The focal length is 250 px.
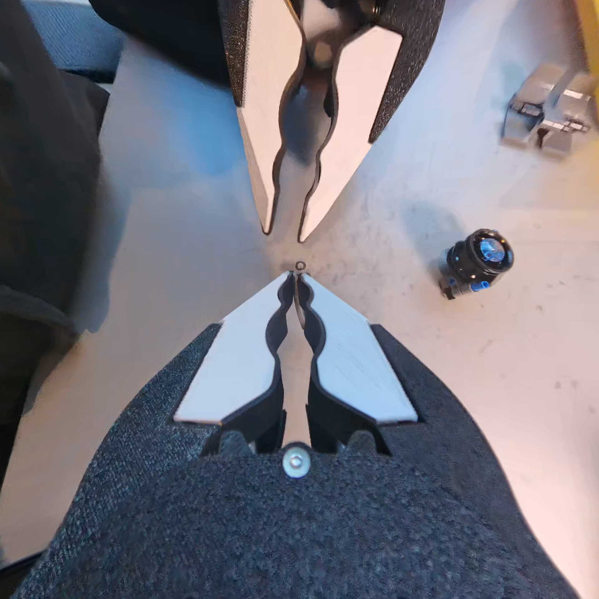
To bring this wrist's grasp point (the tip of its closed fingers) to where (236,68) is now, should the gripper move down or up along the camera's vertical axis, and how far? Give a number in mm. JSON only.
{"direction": "up", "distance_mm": 91}

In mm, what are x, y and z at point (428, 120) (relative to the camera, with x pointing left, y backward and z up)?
(-107, -208, 148)

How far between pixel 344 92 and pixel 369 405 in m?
0.135

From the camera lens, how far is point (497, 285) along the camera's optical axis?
18.8 centimetres

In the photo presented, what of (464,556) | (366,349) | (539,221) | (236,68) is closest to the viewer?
(464,556)

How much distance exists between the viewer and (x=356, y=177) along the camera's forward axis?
0.198 metres

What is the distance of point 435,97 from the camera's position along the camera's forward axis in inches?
8.33

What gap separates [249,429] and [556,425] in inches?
8.77

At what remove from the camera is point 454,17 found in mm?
225

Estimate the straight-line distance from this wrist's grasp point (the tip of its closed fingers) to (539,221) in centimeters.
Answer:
19.8

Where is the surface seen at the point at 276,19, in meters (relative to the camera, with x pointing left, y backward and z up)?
(0.010, -0.107, 0.119)

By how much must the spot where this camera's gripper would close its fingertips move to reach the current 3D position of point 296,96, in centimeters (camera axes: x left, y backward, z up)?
(0.3, -5.5, 15.3)

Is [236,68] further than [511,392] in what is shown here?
No

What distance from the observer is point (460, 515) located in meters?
0.045

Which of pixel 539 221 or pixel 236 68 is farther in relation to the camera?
pixel 539 221

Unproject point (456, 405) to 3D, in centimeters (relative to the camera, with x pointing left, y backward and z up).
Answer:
(-4.2, -6.7, -2.8)

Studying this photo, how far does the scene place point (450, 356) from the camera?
17.8 cm

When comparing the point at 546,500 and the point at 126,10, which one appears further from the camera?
the point at 126,10

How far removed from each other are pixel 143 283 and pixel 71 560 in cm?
16.6

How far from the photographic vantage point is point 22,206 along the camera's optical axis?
13.0 centimetres

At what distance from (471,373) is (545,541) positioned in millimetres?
111

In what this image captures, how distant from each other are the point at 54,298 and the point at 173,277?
7.1 centimetres

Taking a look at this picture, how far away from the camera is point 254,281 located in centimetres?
18.3

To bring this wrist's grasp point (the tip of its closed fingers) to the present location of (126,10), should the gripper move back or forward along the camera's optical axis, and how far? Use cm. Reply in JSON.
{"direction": "forward", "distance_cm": 4.5}

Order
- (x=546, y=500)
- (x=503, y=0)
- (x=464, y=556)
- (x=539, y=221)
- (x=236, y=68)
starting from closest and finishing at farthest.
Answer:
1. (x=464, y=556)
2. (x=236, y=68)
3. (x=546, y=500)
4. (x=539, y=221)
5. (x=503, y=0)

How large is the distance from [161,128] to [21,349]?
7.24 inches

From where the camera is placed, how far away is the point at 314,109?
0.678 ft
